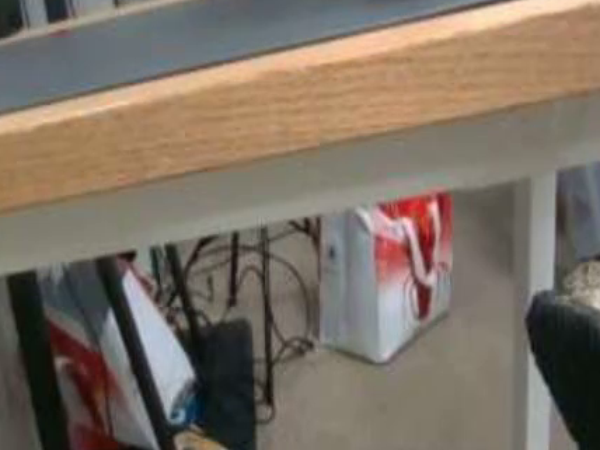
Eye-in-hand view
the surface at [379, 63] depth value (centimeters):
23.0
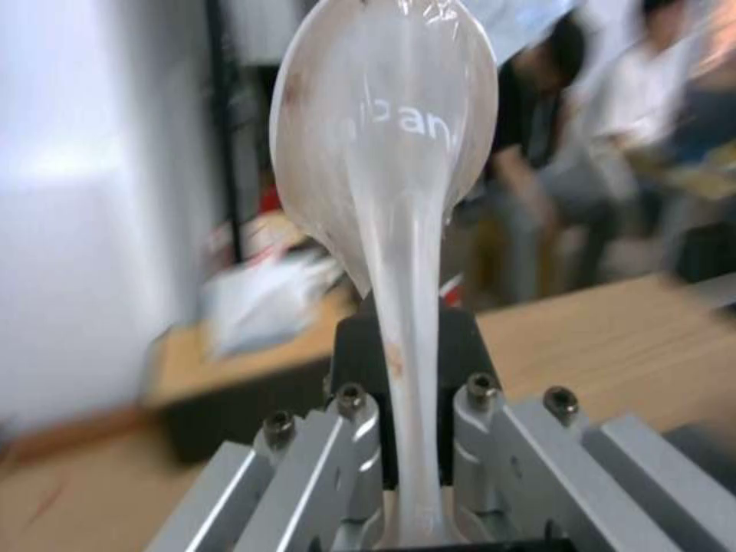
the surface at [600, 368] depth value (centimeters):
61.3
